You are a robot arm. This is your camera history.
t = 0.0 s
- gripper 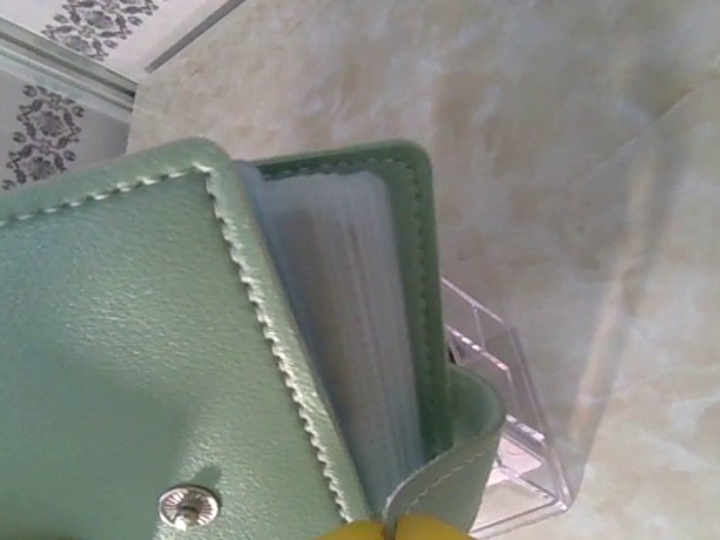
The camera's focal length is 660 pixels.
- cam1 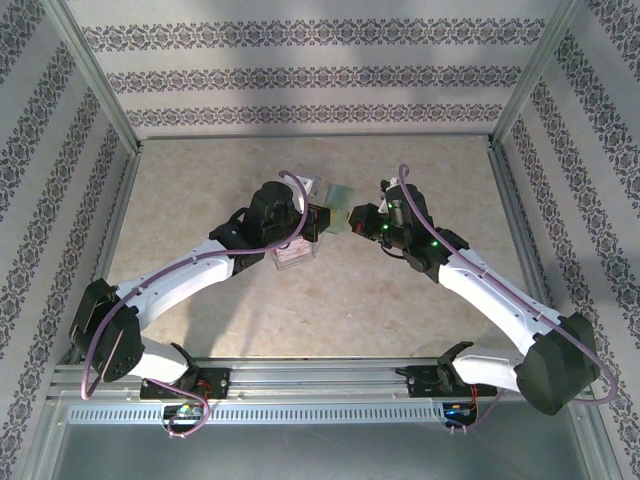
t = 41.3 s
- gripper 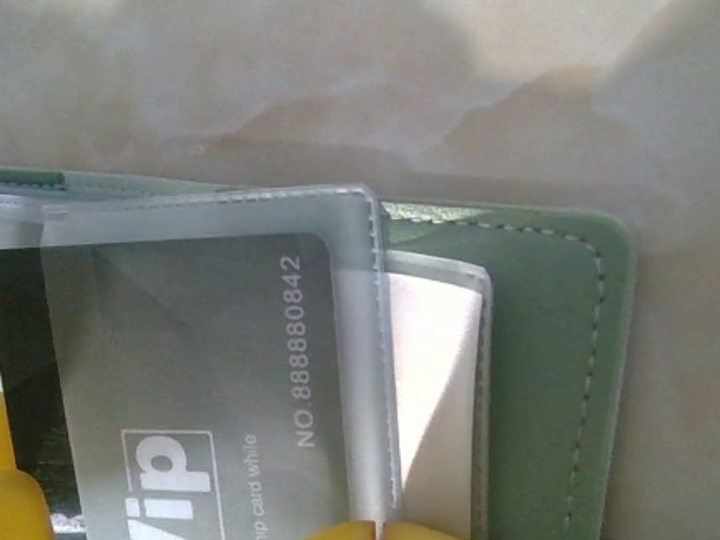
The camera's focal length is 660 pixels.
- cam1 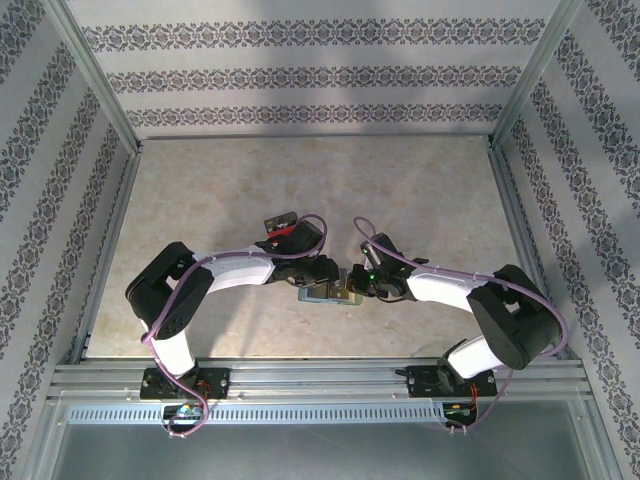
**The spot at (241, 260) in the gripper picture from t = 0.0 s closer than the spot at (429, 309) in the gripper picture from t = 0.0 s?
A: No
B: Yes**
B

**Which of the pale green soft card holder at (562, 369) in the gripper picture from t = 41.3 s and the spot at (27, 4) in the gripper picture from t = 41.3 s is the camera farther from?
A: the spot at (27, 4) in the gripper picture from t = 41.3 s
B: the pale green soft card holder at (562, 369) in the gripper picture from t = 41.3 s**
A

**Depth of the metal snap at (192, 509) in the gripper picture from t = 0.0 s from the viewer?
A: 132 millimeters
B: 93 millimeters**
B

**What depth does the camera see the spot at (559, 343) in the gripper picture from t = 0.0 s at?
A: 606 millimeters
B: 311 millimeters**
B

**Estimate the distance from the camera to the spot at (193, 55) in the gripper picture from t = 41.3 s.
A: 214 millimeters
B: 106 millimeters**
B

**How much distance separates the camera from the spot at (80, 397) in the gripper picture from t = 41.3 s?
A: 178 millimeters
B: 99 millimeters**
B

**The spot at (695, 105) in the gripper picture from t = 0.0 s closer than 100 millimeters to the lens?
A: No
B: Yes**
A

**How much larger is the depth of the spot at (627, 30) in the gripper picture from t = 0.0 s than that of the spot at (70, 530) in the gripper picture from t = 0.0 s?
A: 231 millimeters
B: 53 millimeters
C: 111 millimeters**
A

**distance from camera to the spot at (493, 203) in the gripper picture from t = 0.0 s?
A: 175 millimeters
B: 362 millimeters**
B

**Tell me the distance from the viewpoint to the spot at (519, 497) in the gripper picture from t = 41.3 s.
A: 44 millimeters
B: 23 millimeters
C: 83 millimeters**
C

